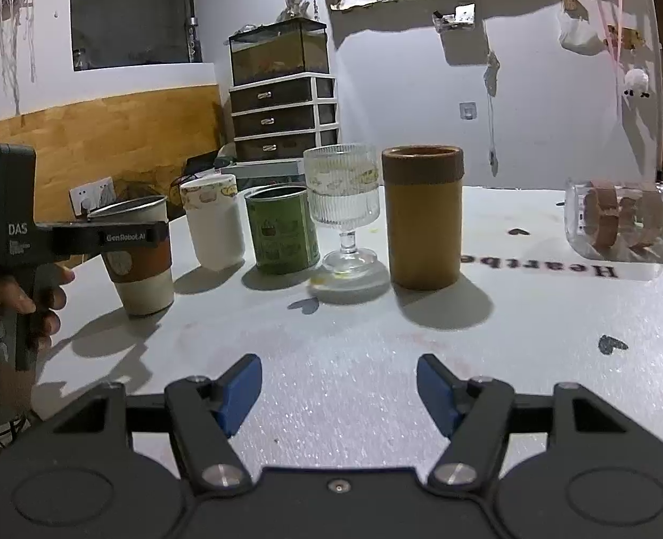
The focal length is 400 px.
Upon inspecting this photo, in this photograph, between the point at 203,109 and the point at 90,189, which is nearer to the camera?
the point at 90,189

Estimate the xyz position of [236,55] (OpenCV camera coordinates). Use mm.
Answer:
(-351, -776, 1267)

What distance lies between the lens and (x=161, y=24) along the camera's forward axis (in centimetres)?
130.6

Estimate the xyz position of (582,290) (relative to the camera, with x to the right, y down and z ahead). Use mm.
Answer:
(225, 19, 305)

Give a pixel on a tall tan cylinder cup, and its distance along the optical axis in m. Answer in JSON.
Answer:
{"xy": [423, 215], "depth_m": 0.325}

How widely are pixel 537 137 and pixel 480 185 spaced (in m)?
0.26

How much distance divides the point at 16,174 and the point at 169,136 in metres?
1.34

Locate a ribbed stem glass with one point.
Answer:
(345, 212)

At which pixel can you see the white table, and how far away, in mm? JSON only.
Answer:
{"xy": [519, 345], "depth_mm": 253}

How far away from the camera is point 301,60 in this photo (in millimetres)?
1163

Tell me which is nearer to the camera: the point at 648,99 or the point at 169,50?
the point at 648,99

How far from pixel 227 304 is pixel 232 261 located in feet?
0.31

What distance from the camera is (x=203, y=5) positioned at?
1.42 metres

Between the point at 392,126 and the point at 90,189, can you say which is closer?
the point at 90,189

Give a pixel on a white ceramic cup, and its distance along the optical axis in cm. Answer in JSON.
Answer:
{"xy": [215, 223], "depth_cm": 42.2}

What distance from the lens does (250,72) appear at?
127.5 centimetres

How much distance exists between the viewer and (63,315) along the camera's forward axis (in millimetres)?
380

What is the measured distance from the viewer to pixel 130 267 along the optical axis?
1.083 feet

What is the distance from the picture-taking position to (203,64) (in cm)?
147.3

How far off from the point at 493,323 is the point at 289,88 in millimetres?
1135

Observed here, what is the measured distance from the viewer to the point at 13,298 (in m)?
0.18

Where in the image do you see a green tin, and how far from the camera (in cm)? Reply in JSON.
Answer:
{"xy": [283, 229], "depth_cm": 40.5}
